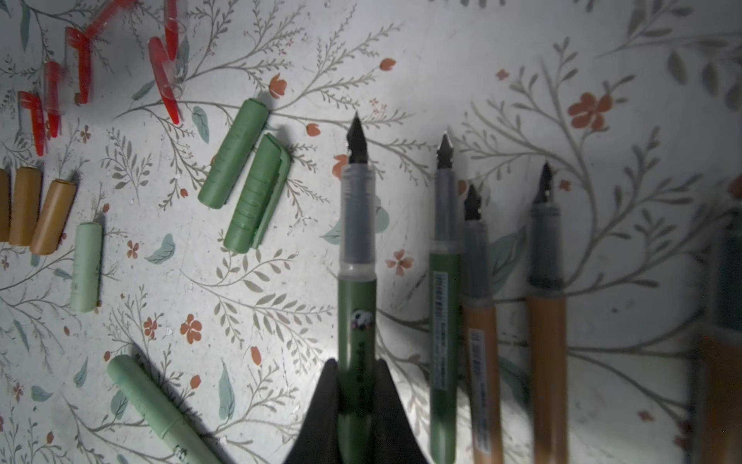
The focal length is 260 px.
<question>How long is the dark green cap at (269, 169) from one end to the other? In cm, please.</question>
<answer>Approximately 5.5 cm</answer>
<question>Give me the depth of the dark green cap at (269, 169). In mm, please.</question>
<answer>Approximately 128 mm</answer>
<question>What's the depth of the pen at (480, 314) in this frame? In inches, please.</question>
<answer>Approximately 3.8 in</answer>
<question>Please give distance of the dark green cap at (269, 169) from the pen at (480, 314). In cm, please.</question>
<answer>Approximately 11.0 cm</answer>
